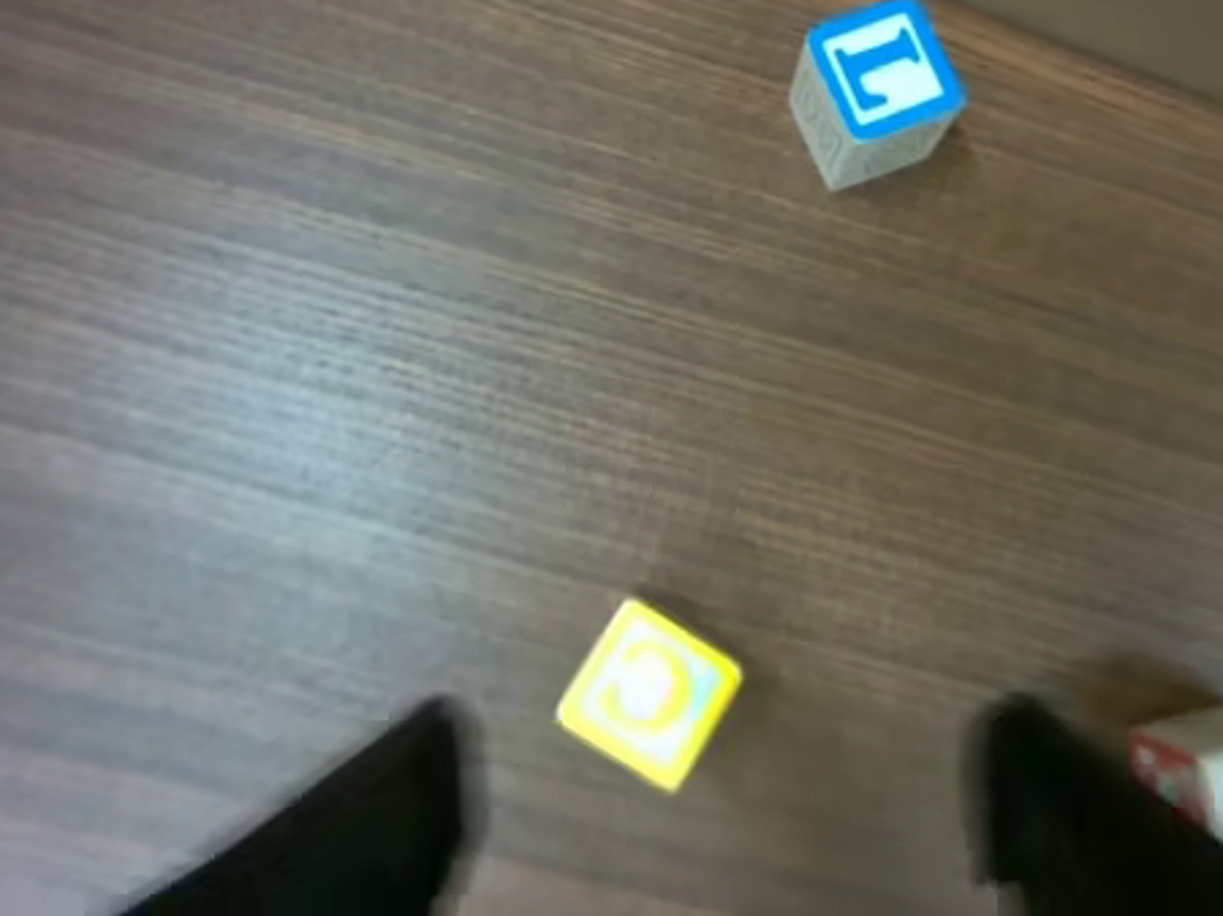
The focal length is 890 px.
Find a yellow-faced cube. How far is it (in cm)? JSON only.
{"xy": [656, 683], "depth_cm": 18.6}
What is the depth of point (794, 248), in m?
0.233
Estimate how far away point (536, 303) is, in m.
0.226
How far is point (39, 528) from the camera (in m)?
0.209
